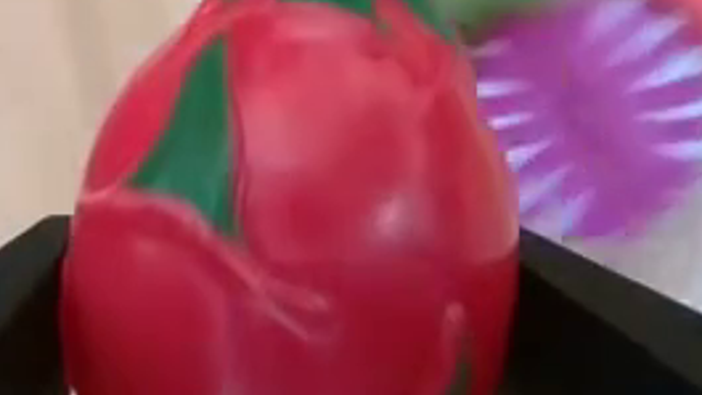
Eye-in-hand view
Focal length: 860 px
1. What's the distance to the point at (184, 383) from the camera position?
7.6 centimetres
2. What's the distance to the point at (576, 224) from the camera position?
19.1 centimetres
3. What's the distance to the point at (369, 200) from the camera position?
7.4 centimetres
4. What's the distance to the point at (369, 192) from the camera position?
7.4 centimetres
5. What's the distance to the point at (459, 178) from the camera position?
7.9 centimetres
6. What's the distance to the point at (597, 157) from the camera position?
18.4 centimetres
